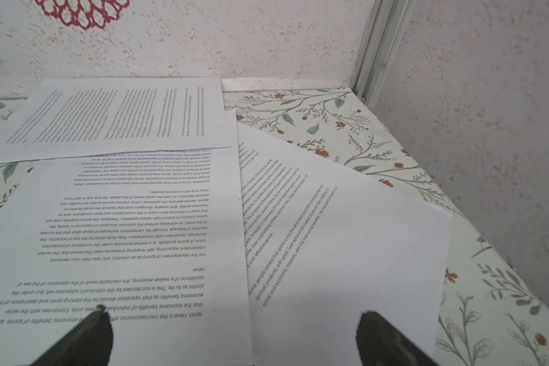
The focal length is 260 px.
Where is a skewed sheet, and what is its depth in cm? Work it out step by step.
Pixel: (341, 254)
Edges: (247, 270), (445, 270)
Size in the image = 445 - 247 = 198 px
Real size ≈ 15.9 cm
Depth = focal length × real size / size in the image = 260 × 15.9 / 198 = 20.9 cm
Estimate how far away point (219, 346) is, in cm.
16.7
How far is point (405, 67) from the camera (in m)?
0.39
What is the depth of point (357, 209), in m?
0.25
